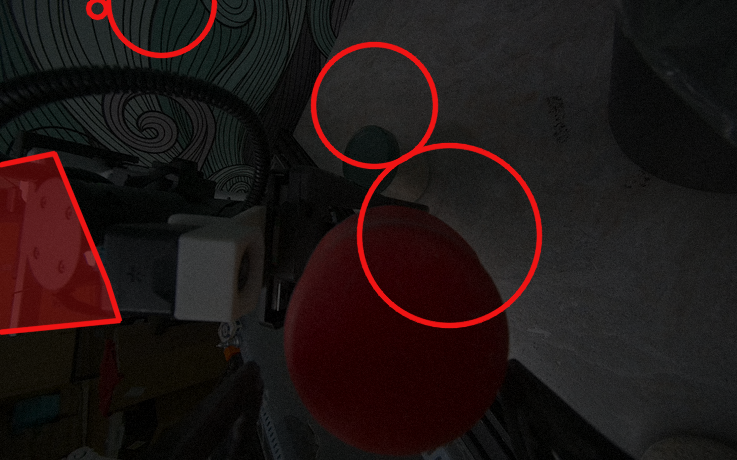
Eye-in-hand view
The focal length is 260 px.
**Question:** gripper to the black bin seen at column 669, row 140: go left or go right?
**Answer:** right

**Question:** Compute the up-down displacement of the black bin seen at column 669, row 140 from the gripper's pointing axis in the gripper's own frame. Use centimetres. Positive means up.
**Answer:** +5.8

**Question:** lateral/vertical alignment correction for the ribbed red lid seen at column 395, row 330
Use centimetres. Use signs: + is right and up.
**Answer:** +0.5, +3.6

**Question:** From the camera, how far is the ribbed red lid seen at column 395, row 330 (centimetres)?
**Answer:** 6.6

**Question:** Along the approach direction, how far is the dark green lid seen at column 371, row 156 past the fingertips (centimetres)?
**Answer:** 26.5

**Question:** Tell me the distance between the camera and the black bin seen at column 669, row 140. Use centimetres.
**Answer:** 18.4

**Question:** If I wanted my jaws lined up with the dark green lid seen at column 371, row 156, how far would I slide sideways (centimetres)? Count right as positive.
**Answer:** -0.8

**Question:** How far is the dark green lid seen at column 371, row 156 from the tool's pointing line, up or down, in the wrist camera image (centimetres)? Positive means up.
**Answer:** +1.7

